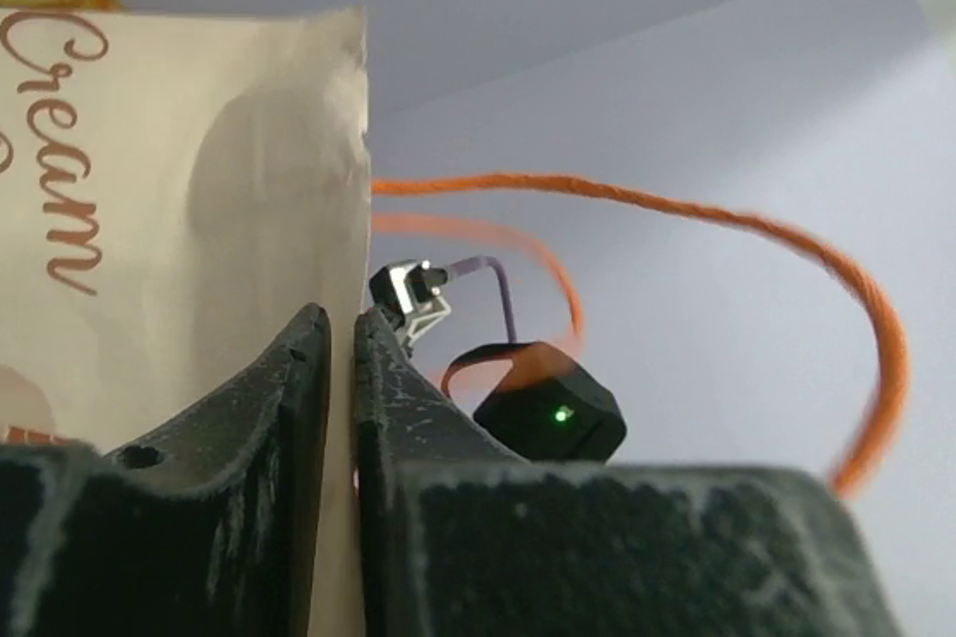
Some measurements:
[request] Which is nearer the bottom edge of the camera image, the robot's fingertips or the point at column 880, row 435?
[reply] the point at column 880, row 435
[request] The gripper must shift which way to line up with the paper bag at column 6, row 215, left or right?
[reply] left
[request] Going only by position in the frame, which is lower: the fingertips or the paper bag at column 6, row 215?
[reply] the fingertips
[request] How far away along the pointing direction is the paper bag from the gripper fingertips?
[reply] about 1.5 inches
